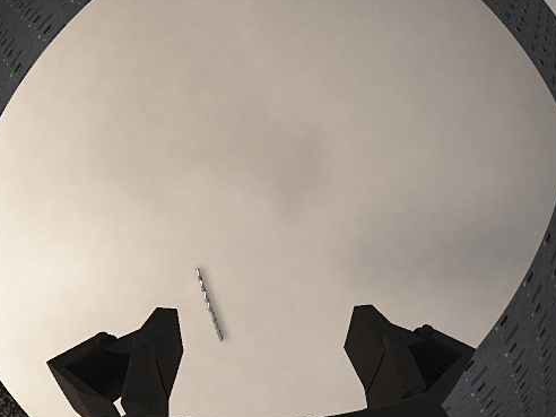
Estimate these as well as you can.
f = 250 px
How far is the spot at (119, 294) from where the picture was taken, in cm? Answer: In this image, the depth of the spot at (119, 294) is roughly 16.4 centimeters.
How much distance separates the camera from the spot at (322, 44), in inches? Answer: The spot at (322, 44) has a depth from the camera of 6.9 inches.
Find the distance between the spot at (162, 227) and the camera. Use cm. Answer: The distance from the camera to the spot at (162, 227) is 16.7 centimeters.
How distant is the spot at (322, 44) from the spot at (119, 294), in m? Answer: The estimated distance from the spot at (322, 44) to the spot at (119, 294) is 0.260 meters.
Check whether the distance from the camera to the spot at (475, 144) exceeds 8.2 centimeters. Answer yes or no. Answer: yes
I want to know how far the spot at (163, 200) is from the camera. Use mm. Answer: The camera is separated from the spot at (163, 200) by 168 millimeters.
